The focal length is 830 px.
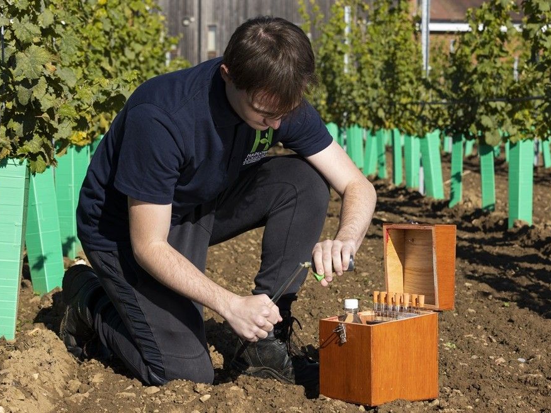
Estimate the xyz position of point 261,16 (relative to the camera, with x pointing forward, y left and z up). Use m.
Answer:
(2.76, 0.05, 0.63)

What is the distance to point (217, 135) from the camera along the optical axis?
9.67 feet

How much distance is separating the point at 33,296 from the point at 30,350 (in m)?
1.11

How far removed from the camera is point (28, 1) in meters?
3.62

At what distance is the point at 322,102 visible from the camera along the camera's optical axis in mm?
15917

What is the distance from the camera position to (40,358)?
127 inches

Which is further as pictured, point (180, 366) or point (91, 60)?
point (91, 60)

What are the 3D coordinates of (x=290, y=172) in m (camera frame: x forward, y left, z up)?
(3.43, -0.06, 0.14)

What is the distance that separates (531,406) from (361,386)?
2.27 ft

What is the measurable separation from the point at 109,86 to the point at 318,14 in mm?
14148

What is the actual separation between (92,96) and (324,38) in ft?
40.2

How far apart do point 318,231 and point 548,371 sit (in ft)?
3.66

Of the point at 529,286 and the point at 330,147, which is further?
the point at 529,286

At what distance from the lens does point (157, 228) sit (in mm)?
2800

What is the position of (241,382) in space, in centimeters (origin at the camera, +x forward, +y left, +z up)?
(321, 13, -68)

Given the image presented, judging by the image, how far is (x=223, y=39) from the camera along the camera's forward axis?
30.7 meters

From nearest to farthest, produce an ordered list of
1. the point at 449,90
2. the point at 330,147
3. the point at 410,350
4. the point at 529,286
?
the point at 410,350 → the point at 330,147 → the point at 529,286 → the point at 449,90

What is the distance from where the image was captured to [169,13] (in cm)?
3041

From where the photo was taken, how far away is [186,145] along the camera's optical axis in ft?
9.43

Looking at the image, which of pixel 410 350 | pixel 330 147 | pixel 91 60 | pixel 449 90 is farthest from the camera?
pixel 449 90

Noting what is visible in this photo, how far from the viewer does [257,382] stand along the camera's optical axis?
3.20 m

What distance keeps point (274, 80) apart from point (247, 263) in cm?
324

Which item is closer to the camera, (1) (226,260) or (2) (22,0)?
(2) (22,0)
